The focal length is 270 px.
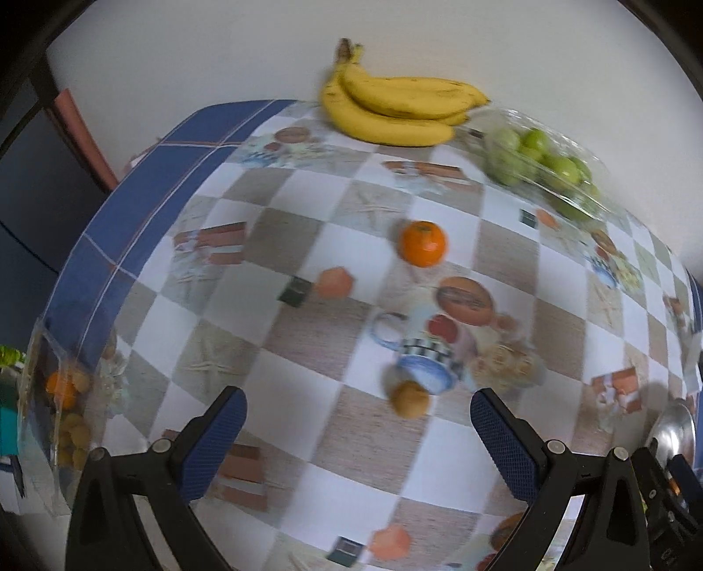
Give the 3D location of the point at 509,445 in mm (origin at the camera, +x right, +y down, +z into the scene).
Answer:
(52, 47, 73)

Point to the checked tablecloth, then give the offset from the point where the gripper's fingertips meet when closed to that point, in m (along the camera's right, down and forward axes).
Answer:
[273, 246], offset (-0.074, -0.090, 0.097)

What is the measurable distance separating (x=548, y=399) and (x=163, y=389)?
0.320m

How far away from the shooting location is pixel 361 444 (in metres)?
0.166

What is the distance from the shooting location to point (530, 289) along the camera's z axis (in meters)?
0.204

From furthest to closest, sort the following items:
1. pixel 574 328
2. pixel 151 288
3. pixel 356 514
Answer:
pixel 151 288 > pixel 574 328 > pixel 356 514

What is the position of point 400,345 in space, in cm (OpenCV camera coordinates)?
(3.2, 2.6, 19.1)

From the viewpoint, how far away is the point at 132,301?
8.41 inches

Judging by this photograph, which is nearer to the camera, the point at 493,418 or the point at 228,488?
the point at 493,418

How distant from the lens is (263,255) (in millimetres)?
225

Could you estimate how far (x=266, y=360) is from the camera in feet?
0.624

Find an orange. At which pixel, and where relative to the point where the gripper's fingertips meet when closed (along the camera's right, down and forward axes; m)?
(423,244), offset (0.049, -0.082, 0.060)

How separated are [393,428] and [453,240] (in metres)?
0.164

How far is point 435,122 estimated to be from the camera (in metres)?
0.256

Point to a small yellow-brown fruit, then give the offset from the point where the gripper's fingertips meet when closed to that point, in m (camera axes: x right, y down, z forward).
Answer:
[410, 398], offset (0.033, 0.020, 0.027)

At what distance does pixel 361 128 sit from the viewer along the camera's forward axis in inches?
10.54

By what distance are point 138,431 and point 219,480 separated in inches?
3.72

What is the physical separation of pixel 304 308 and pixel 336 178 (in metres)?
0.146

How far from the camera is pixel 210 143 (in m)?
0.316
